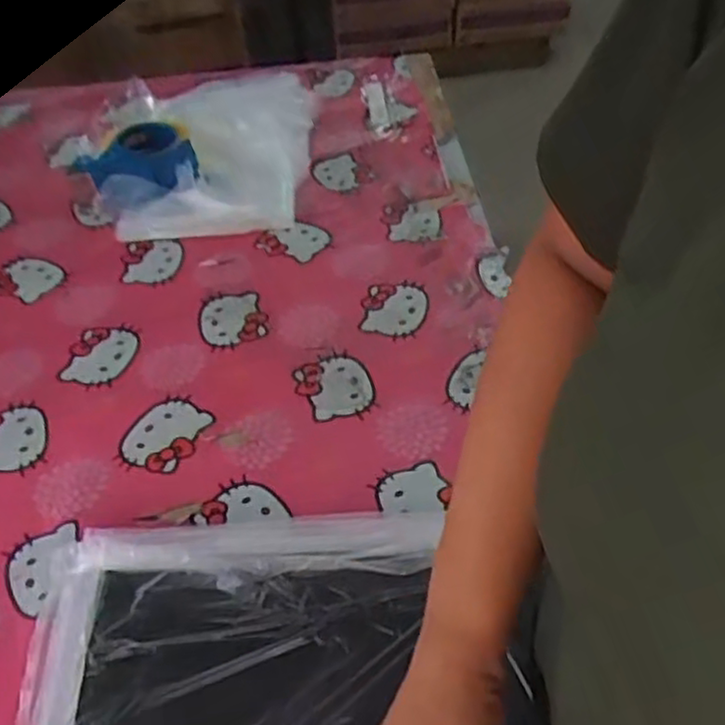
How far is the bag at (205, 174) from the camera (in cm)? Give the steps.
Edge pixels: (76, 168), (309, 139)
True size ≈ 31.6 cm
Apparent size = √((309 − 76)² + (168 − 139)²) = 235 px
Focal length ≈ 720 px
Depth = focal length × true size ÷ apparent size = 720 × 31.6 ÷ 235 = 96.8 cm
